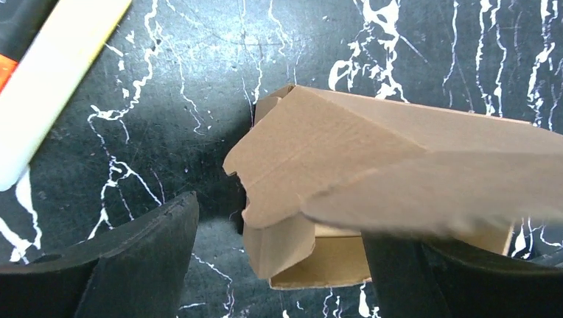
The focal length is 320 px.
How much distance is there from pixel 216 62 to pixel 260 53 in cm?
2.7

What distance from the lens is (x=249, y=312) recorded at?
223 millimetres

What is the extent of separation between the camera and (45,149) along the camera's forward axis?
166 millimetres

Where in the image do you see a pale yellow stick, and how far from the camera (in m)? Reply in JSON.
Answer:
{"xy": [42, 87], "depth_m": 0.150}

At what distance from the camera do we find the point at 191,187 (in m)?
0.195

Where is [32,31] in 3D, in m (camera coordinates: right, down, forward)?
(-0.116, -0.060, 0.148)

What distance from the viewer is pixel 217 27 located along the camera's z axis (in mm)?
183

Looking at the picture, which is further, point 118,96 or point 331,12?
point 331,12

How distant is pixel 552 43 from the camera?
27.2 cm

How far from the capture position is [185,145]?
0.189 metres

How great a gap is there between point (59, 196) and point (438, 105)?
0.260m

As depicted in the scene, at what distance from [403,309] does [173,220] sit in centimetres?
8.3

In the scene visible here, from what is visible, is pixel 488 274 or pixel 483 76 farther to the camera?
pixel 483 76

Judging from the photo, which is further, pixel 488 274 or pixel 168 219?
pixel 168 219

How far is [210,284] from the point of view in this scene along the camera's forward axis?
0.210 meters

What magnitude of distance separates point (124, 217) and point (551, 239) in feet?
1.310

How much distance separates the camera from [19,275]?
0.049 metres

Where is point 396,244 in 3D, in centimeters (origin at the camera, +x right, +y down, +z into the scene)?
(3.7, 2.8, 10.2)
